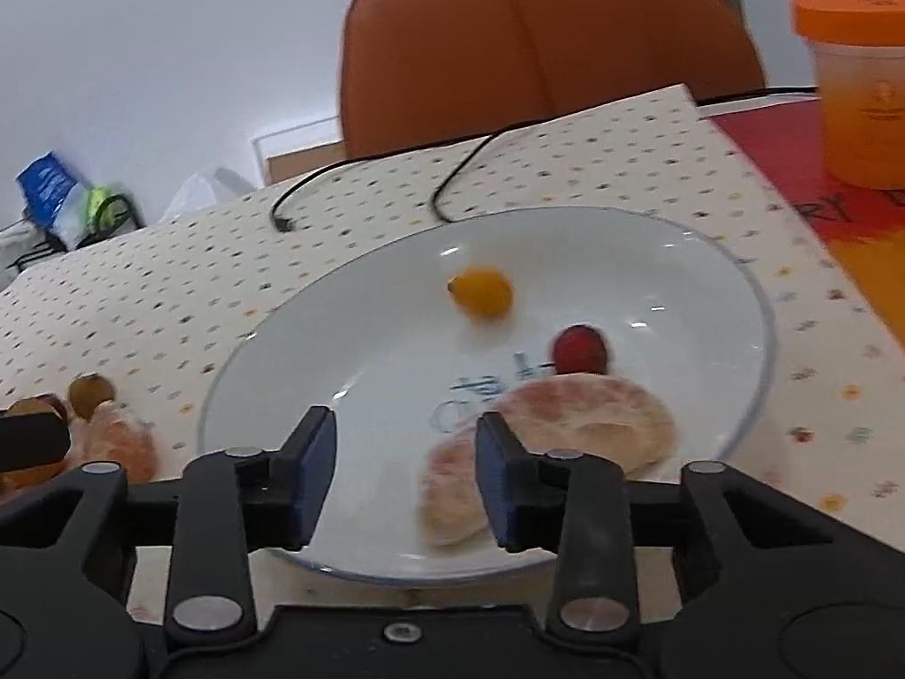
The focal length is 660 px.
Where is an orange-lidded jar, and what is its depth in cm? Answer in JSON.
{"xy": [877, 39], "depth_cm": 26.3}
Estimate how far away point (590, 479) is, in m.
0.090
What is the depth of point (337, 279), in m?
0.313
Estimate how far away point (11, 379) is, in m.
0.413
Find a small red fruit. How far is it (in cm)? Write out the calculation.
Pixel: (583, 350)
Edge pixels: (551, 349), (608, 349)
Span in the image = 608 − 551 = 57 px
Real span ≈ 2.1 cm
Depth = focal length × real span / span in the image = 660 × 2.1 / 57 = 24.3 cm
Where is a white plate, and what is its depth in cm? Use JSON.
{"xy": [376, 343], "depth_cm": 29.9}
